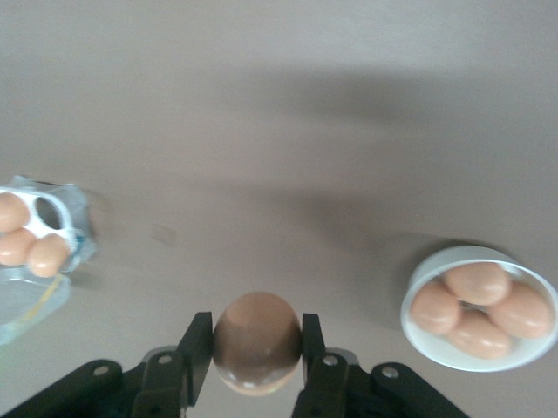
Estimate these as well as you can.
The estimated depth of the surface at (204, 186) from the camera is 34.5 cm.
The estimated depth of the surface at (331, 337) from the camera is 38.7 cm.
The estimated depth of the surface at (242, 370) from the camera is 13.8 cm.
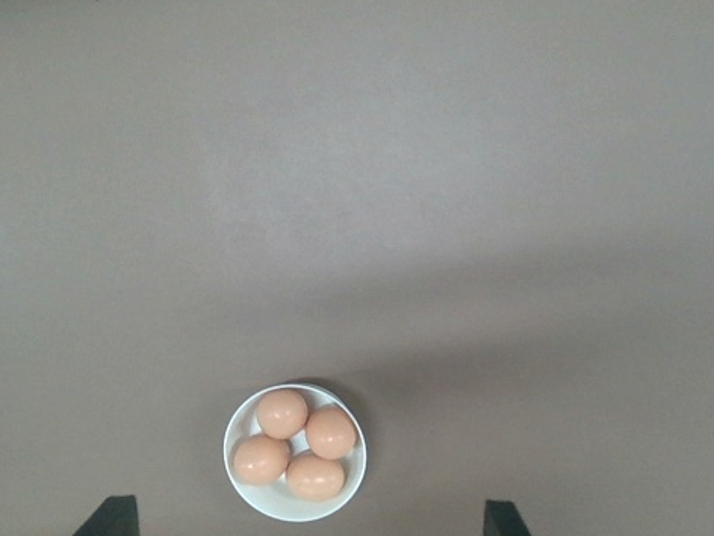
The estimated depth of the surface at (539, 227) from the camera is 49.0 cm.
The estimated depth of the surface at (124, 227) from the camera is 51.3 cm.
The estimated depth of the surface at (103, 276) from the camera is 51.9 cm.
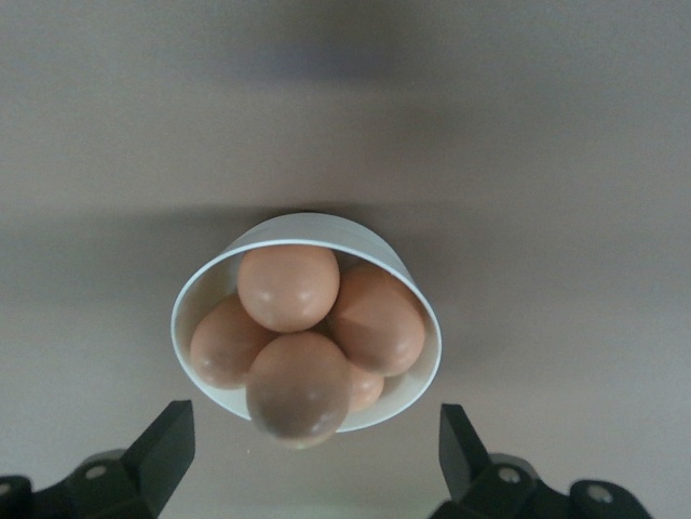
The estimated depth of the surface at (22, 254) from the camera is 21.5 cm.
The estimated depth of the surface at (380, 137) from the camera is 17.5 cm.
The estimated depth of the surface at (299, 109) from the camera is 17.0 cm.
